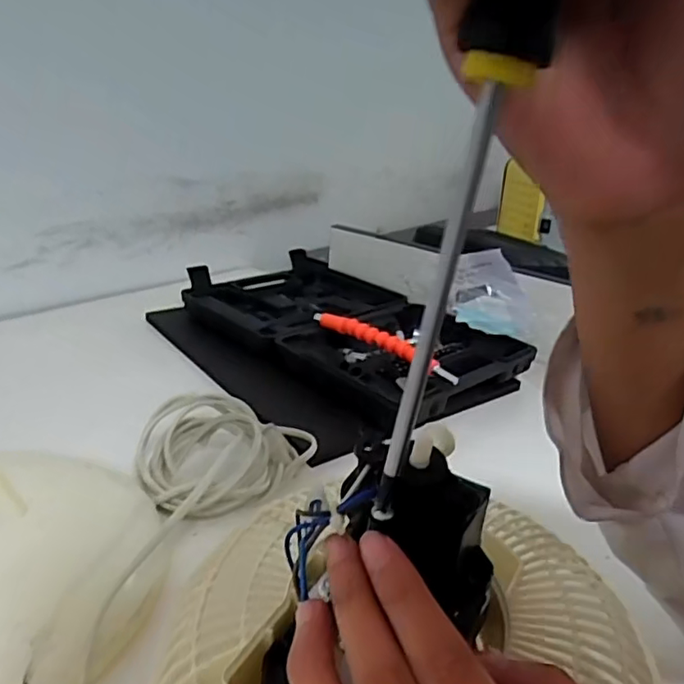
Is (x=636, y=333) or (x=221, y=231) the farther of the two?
(x=221, y=231)

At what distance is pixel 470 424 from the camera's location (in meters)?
0.53

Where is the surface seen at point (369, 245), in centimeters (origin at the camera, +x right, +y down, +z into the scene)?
(3.6, -12.5, 76.7)

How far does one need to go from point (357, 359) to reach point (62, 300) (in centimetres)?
36.7

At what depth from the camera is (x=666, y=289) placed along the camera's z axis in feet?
0.59

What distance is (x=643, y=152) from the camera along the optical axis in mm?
149

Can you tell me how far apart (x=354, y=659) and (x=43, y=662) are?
166 millimetres

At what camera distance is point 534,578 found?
0.842 ft

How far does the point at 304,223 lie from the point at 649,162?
0.87 meters

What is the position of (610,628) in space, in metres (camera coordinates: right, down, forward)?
(0.112, 0.120, 0.241)

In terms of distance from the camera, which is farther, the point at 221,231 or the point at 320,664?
the point at 221,231

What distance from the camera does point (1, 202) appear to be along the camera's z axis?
61.7 cm

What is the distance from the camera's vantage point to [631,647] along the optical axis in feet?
0.79

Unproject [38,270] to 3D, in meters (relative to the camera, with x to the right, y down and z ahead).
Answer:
(-0.337, -0.079, 0.667)

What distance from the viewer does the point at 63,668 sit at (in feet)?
0.84

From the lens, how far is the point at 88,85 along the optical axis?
0.62m

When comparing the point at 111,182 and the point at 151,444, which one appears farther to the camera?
the point at 111,182

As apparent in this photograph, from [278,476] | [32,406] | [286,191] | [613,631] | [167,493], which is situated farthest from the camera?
[286,191]

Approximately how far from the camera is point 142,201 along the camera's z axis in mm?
715

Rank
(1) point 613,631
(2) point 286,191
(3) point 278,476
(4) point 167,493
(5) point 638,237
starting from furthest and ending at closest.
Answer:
(2) point 286,191, (3) point 278,476, (4) point 167,493, (1) point 613,631, (5) point 638,237

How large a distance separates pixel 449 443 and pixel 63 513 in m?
0.20

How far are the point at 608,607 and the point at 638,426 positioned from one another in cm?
9.0

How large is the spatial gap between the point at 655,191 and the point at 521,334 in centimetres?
45.7
